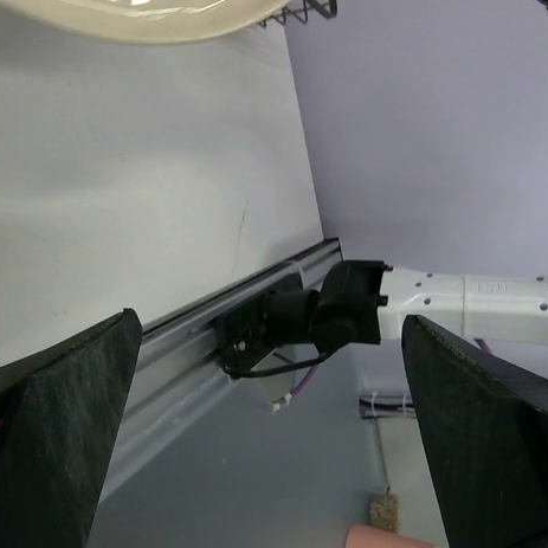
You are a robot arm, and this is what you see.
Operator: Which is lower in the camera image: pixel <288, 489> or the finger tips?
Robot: pixel <288, 489>
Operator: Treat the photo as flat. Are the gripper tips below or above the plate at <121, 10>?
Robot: below
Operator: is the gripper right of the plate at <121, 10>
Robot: yes
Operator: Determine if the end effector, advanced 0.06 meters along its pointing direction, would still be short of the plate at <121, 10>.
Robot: yes
